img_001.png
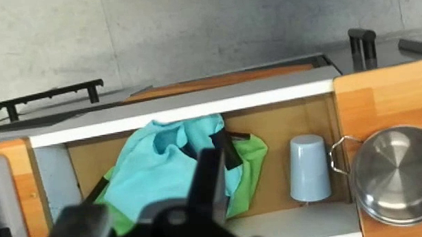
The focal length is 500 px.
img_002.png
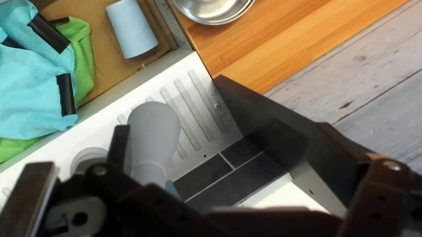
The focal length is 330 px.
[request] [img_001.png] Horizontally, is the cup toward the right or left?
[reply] right
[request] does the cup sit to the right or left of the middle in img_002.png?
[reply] left
